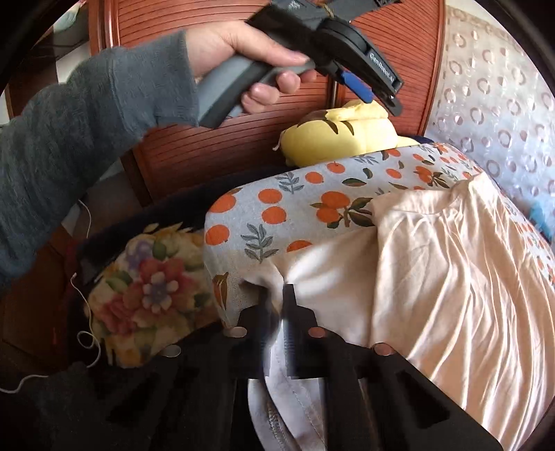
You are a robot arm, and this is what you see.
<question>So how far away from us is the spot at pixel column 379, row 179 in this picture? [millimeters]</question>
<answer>Around 201 mm</answer>
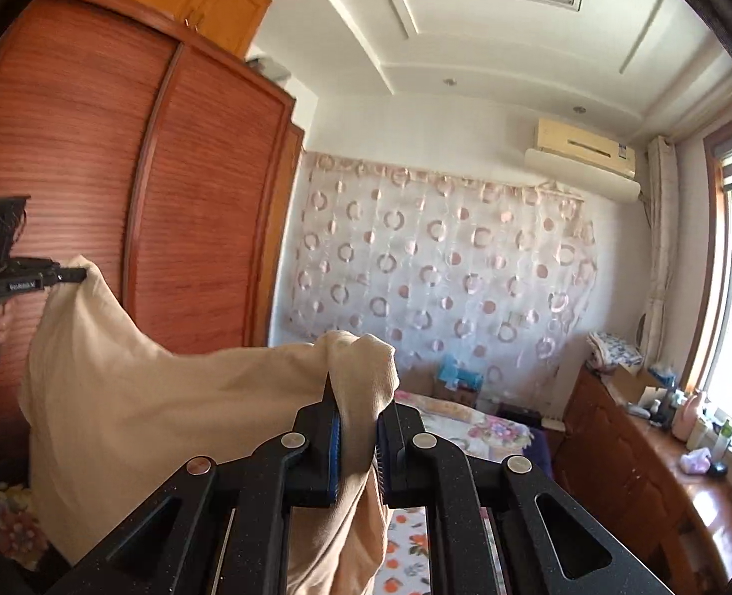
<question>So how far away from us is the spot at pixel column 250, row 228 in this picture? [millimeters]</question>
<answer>Around 1371 mm</answer>
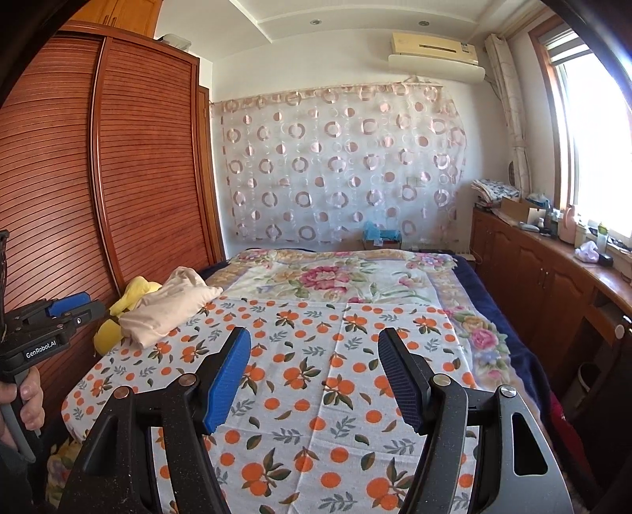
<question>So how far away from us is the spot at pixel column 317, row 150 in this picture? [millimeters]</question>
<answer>Around 2011 mm</answer>
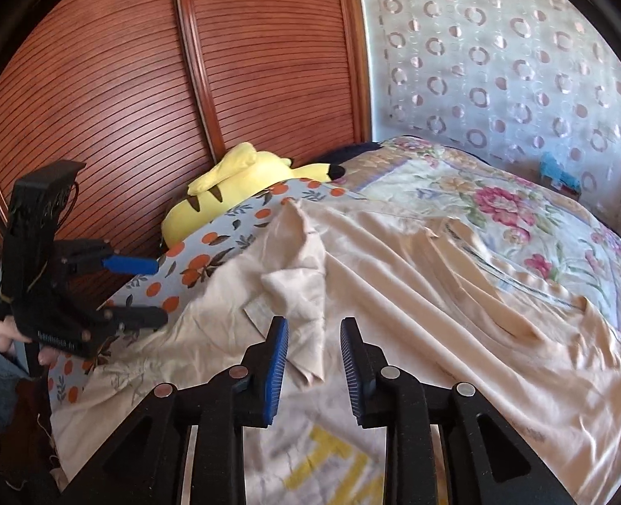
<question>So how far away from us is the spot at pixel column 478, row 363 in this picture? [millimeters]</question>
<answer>Around 184 mm</answer>
